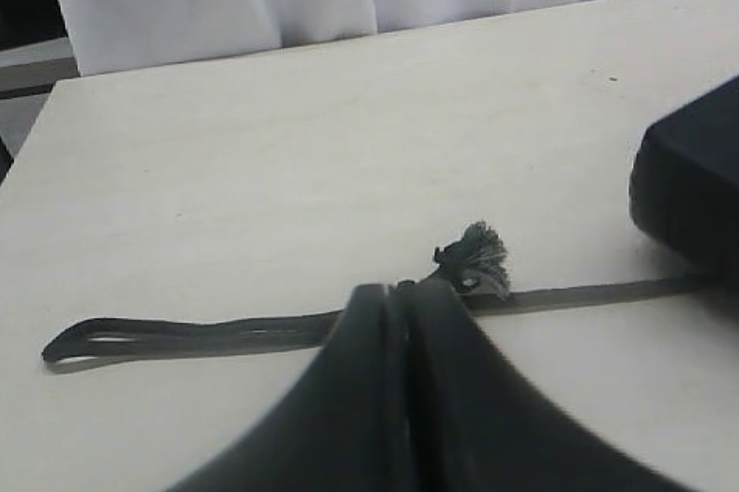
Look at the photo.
### Planning a pinch grasp on the frayed knot seen at [475, 258]: how wide is it?
37 millimetres.

